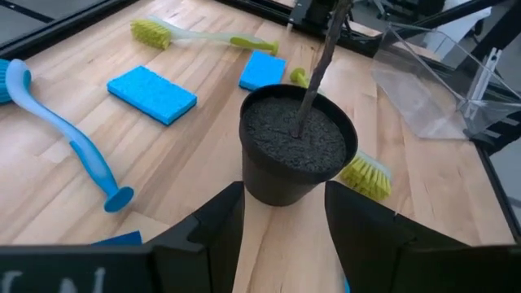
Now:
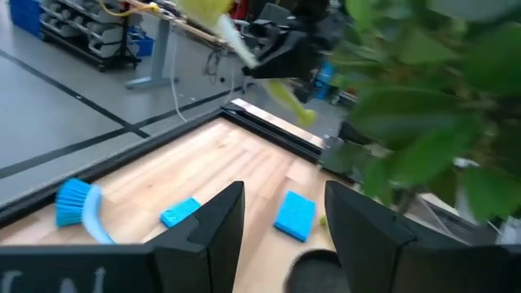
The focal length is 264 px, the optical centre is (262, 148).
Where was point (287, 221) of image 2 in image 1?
[254, 79]
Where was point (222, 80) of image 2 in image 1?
out of view
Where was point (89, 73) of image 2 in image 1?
out of view
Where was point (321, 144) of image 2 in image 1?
[293, 4]
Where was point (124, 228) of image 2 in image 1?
[68, 104]
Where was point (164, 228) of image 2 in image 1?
[115, 99]
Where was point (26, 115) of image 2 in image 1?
out of view
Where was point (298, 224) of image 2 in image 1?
[266, 81]
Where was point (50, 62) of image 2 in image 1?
out of view
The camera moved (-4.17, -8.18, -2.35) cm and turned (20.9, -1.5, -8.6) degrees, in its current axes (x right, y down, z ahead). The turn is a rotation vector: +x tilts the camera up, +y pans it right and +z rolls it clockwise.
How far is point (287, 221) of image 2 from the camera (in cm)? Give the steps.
Match in image 1: (254, 79)
Lens distortion: small
Corrected for the turn = (254, 79) rotated by (-20.9, 1.5, 8.6) degrees = (264, 177)
Disparity in y = 177 - 221 = -44 px
Pixels from centre = 177 - 148 = 29 px
Depth = (focal length * move down - pixels from centre * move ahead) / disparity = (264 * (-8.18) - 29 * (-2.35)) / (-44) = (-2159.52 - (-68.15)) / (-44) = -2091.37 / (-44) = 47.5 cm
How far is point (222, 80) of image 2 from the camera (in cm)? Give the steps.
Match in image 1: out of view, so can't triangulate
Depth by eye ≈ 353.8 cm
